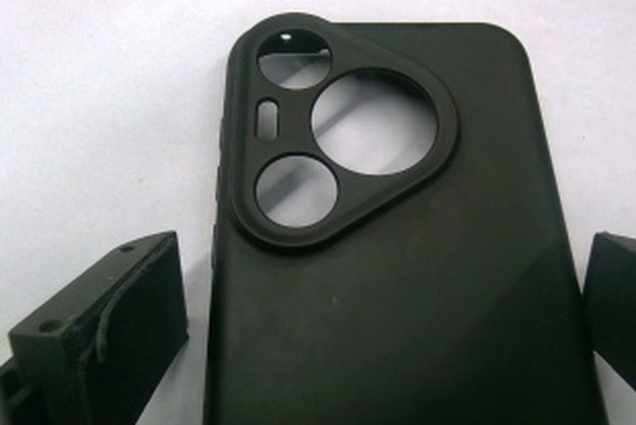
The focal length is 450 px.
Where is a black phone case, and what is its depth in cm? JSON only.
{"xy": [403, 380], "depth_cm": 8.1}
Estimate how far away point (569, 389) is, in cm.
8.0
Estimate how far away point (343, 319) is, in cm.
9.0
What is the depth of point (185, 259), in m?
0.11
